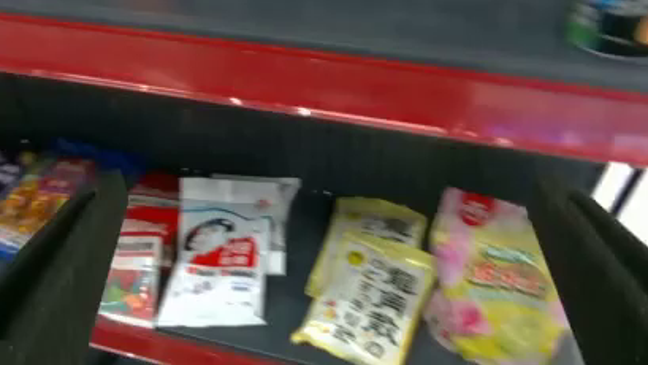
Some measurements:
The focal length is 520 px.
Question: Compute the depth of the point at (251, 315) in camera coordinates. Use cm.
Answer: 65.4 cm

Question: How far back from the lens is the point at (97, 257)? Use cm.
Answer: 10.6 cm

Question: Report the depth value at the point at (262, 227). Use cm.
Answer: 71.5 cm

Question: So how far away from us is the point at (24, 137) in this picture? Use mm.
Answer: 895 mm

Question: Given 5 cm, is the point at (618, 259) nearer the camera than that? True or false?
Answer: False

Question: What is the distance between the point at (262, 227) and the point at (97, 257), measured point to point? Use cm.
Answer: 61.2 cm

